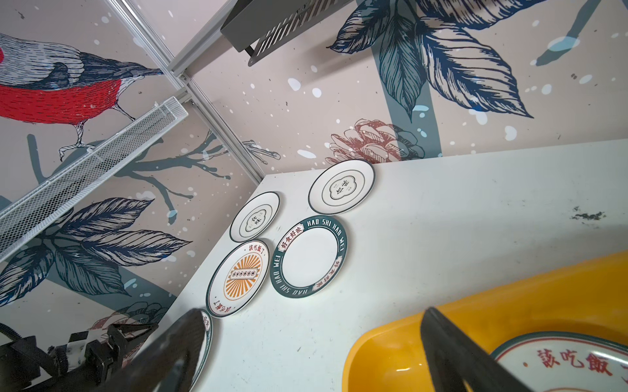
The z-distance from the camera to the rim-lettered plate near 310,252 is 470 millimetres.
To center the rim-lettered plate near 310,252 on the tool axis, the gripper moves 6 millimetres left and 226 millimetres down.
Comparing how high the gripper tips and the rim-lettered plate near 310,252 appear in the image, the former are lower.
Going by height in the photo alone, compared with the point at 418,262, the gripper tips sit lower.
